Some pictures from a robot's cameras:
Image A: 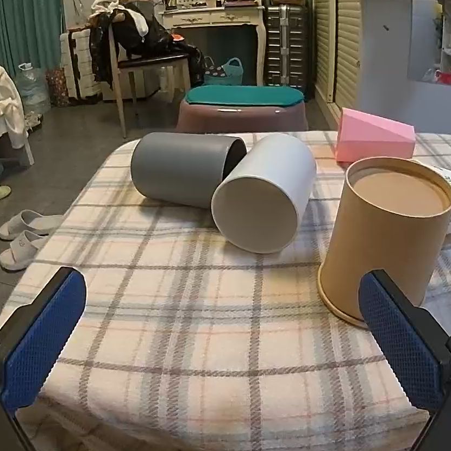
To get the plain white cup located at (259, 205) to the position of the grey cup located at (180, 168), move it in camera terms 6 cm left, 3 cm up and 5 cm forward.
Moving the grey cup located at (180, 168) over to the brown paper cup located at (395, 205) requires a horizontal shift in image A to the right.
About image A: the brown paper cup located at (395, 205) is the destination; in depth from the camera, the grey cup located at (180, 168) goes closer
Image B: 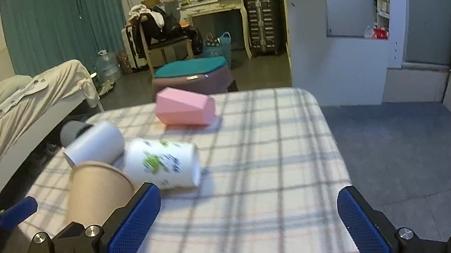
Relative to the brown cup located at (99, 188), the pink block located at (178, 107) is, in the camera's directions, 4 cm right, 10 cm up and 18 cm forward.
